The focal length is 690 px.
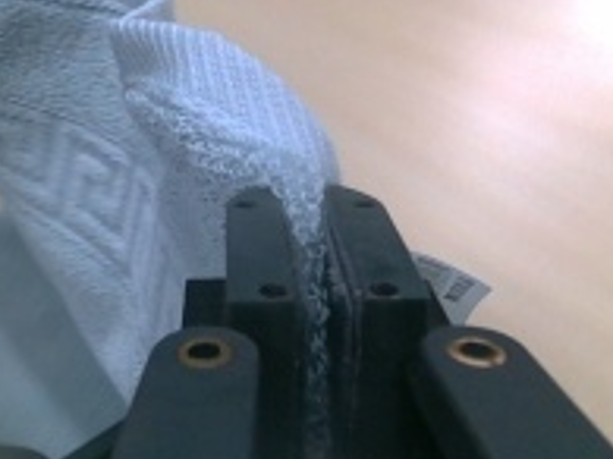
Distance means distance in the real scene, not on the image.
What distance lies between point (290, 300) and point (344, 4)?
0.519 metres

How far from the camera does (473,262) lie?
0.342 meters

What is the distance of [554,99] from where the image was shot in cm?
44.0

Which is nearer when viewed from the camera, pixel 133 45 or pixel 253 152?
pixel 253 152

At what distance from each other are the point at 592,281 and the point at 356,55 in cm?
24.3

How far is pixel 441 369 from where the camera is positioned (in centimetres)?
6.9

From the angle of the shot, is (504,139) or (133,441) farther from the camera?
(504,139)

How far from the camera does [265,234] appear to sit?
3.52 inches

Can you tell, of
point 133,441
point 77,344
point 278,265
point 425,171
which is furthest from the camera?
point 425,171

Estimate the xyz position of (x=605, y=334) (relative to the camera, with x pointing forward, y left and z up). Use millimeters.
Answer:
(308, -127, -45)

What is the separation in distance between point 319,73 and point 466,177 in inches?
5.73

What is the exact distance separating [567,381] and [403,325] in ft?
0.778

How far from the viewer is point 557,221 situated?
0.361 m

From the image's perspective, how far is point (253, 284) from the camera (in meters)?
0.079

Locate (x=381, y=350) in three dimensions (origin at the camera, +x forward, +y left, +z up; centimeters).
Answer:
(7.9, -0.8, -1.4)

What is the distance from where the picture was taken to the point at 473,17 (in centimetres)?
52.6

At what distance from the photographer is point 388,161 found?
15.91 inches

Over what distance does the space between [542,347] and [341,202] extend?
227 millimetres

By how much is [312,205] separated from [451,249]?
0.250 metres

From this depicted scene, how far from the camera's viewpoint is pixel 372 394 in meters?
0.080

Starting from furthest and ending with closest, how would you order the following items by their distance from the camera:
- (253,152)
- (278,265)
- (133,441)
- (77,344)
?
(77,344)
(253,152)
(278,265)
(133,441)

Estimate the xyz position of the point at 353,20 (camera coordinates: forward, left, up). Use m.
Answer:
(0.538, -0.036, 0.165)
